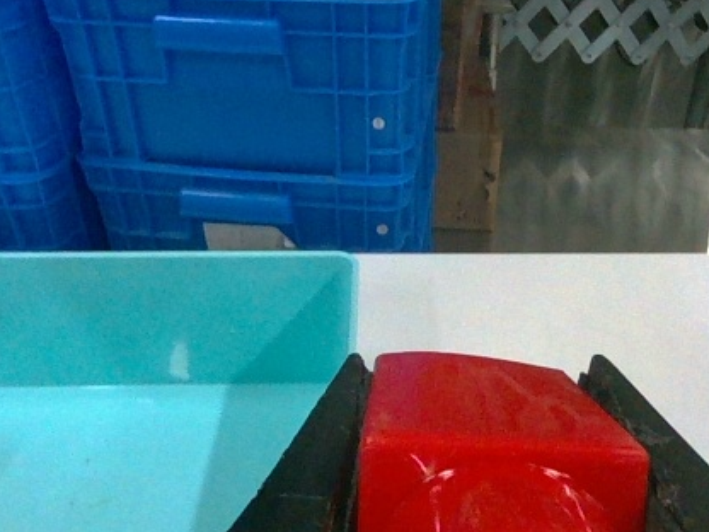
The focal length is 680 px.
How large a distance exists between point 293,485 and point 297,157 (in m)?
0.558

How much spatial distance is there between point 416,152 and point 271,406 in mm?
292

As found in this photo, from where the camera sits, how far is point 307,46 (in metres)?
0.556

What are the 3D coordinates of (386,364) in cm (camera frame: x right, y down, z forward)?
(0.4, 1.3, 9.3)

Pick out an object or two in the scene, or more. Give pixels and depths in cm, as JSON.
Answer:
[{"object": "red block", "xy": [503, 474], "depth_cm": 7.4}]

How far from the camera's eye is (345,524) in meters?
0.070

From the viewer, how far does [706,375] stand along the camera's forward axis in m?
0.472

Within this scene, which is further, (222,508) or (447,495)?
(222,508)

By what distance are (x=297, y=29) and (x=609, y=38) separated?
1093 millimetres

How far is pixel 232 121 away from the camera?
608 millimetres

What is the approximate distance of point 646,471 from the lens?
2.93 inches

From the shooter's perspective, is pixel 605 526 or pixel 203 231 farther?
pixel 203 231

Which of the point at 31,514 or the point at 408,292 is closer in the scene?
the point at 31,514

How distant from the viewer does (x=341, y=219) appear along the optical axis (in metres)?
0.638

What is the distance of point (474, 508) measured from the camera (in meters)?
0.069

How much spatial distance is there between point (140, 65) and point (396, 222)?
260 millimetres

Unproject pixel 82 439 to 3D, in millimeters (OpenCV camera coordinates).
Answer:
(-161, 103, 429)

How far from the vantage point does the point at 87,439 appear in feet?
1.406
